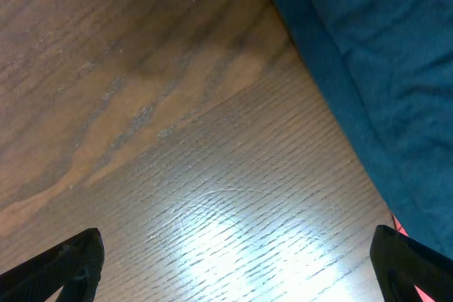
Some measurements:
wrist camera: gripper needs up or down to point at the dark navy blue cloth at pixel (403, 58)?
Up.
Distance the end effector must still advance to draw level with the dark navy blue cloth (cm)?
10 cm.
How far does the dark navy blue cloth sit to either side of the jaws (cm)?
10 cm right.
